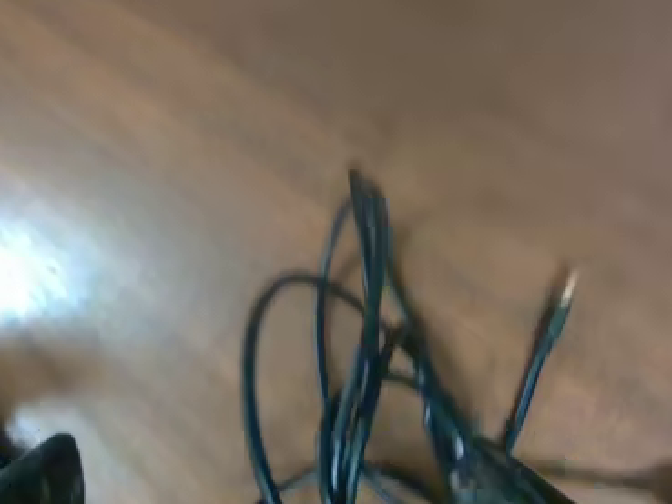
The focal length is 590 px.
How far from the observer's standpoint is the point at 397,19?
37.7 centimetres

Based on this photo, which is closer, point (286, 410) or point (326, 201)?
point (286, 410)

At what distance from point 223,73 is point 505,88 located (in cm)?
18.7

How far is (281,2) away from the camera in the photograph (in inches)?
16.05

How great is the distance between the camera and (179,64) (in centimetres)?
42.4

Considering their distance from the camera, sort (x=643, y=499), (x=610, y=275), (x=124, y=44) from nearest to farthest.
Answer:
1. (x=643, y=499)
2. (x=610, y=275)
3. (x=124, y=44)

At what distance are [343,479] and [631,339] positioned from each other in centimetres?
16.1

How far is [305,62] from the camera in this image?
1.281ft

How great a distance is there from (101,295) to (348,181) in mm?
190

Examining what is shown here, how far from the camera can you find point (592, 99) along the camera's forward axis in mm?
331

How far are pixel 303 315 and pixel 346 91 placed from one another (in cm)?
14.3

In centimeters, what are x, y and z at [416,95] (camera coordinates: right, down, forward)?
(4.7, -9.3, 36.2)

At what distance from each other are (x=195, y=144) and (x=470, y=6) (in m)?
0.19

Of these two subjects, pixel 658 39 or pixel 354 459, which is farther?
pixel 658 39

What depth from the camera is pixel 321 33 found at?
392mm

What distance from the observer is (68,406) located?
385 millimetres

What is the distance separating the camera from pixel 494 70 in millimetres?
351

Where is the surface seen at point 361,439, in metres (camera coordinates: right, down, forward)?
(0.010, 0.074, 0.234)

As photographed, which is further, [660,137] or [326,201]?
[326,201]

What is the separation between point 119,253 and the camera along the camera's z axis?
401 mm

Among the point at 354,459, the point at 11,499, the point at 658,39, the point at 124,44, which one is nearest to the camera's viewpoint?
the point at 11,499

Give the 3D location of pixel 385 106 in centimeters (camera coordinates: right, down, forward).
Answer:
(2.9, -8.8, 36.6)

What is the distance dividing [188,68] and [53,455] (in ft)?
1.25
